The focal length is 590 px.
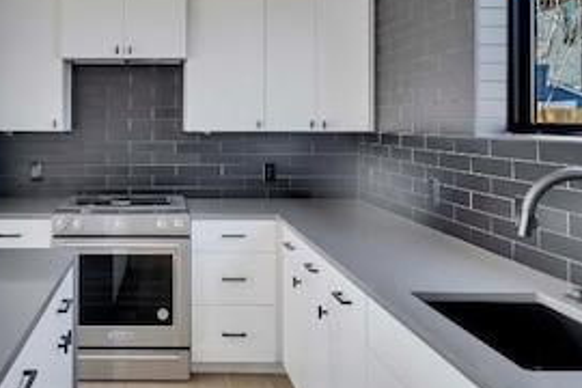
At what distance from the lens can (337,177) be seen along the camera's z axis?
3947mm

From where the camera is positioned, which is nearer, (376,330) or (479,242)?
(376,330)

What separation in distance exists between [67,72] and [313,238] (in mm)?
1811

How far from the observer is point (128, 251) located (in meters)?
3.06

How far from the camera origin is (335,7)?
11.5 feet

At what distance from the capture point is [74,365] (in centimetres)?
216

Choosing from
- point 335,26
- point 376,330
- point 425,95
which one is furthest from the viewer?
point 335,26

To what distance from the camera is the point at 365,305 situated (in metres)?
1.98

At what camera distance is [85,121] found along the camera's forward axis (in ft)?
11.6

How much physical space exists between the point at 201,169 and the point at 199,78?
0.62 m

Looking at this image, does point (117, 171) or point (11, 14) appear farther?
point (117, 171)

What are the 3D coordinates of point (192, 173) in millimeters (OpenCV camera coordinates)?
(-632, -133, 3725)

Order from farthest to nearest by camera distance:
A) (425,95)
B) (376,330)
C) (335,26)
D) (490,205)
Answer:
1. (335,26)
2. (425,95)
3. (490,205)
4. (376,330)

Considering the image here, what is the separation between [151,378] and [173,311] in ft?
1.18

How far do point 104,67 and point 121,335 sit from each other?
1591mm

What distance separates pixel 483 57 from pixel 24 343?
6.44 feet

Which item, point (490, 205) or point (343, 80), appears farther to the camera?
point (343, 80)

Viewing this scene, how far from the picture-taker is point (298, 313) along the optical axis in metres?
2.88

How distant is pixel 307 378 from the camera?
9.03 ft

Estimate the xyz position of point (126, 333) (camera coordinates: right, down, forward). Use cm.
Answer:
(-88, 72, 311)

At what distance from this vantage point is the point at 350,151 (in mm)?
3956

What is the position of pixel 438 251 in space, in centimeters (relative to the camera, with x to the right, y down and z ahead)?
(52, 19, 245)

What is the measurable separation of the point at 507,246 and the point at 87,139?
2.38 m
